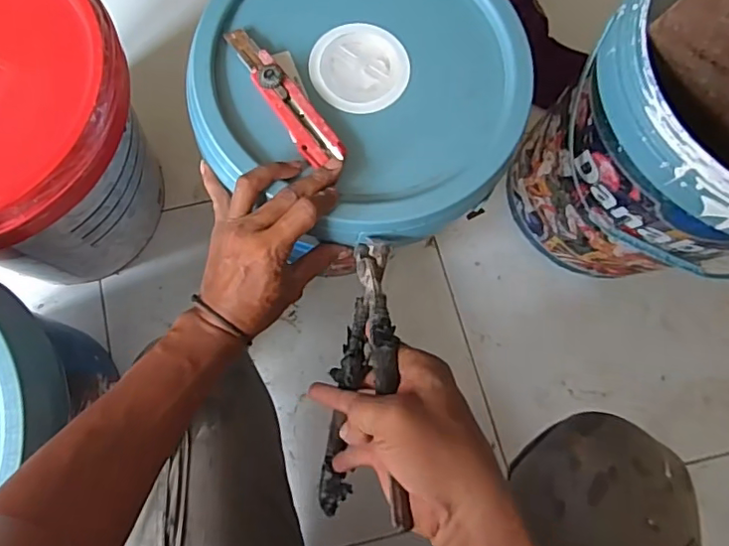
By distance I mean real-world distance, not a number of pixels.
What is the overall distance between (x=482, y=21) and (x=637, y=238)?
1.035 feet

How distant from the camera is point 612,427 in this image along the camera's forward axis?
1.871ft

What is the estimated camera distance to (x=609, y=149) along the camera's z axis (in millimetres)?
611

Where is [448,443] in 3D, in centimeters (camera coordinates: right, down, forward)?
(4.4, 9.6, 34.9)

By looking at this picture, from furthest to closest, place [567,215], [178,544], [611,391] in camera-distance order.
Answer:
[611,391] > [567,215] > [178,544]

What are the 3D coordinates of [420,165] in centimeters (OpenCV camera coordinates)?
(4.5, -9.5, 48.7)

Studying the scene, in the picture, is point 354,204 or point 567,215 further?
point 567,215

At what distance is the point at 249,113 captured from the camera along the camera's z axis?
47.0 centimetres

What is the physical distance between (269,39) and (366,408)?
1.098 feet

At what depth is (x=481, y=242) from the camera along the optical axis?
868 millimetres

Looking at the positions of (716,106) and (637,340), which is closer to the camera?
(716,106)

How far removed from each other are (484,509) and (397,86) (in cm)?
34.0

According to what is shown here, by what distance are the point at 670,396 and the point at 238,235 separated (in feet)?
2.279

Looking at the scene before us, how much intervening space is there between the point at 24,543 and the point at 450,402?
0.265 m

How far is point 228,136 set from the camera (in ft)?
1.501

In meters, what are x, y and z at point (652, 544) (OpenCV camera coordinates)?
(0.217, 0.207, 0.512)

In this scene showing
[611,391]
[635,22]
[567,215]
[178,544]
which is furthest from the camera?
[611,391]

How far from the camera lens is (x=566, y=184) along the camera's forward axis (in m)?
0.716

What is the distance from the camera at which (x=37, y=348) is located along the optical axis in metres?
0.441

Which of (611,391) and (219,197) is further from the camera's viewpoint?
(611,391)

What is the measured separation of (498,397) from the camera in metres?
0.827

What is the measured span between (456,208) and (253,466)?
29.6 centimetres

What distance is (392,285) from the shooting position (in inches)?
33.12
